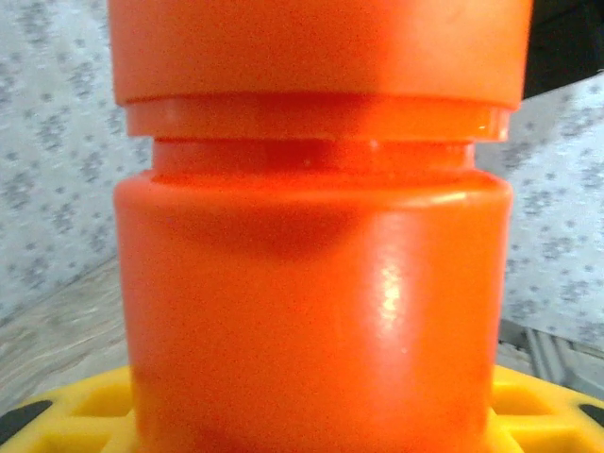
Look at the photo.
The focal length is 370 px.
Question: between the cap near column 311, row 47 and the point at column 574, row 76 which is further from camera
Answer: The point at column 574, row 76 sits farther back.

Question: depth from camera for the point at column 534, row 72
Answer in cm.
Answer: Roughly 14.3 cm from the viewpoint.

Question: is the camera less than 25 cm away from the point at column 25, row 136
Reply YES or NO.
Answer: NO

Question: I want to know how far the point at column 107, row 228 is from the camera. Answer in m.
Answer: Close to 0.640 m.

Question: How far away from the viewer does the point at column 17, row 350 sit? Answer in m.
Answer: Maybe 0.454 m.

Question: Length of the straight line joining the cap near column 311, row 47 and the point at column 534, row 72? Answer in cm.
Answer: roughly 14.2 cm

